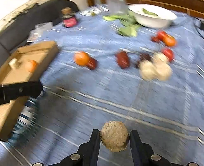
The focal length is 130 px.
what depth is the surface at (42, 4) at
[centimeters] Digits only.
107.0
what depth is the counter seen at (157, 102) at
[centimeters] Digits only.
19.1
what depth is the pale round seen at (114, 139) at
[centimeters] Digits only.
10.7
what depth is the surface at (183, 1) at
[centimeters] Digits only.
59.5
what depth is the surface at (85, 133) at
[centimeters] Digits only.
18.1
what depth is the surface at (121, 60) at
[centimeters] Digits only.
24.9
